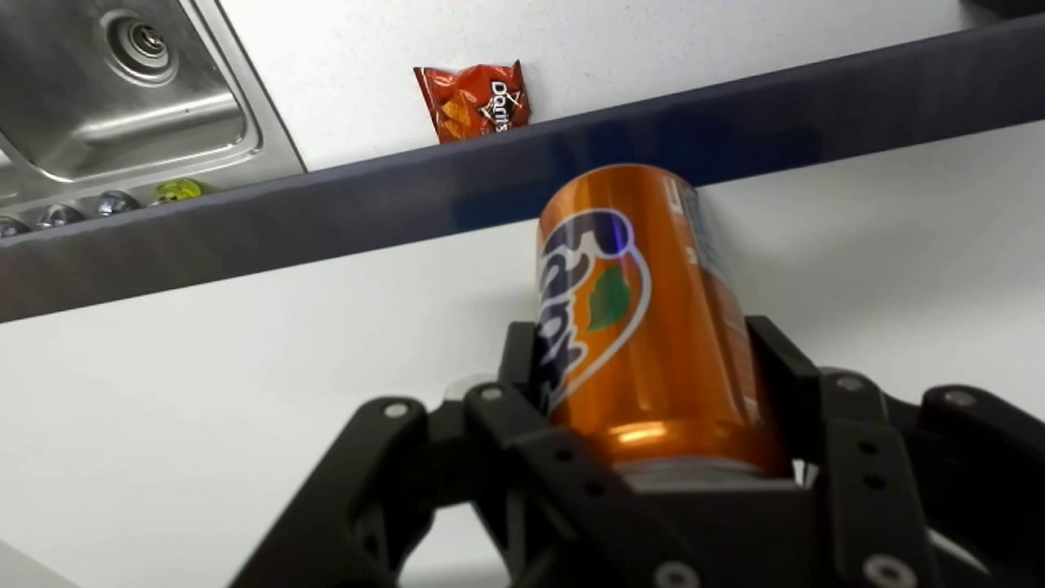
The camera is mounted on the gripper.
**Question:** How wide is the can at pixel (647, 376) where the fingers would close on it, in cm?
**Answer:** That'd be about 5.2 centimeters.

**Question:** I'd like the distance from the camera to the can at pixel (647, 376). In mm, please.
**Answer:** Somewhere near 122 millimeters.

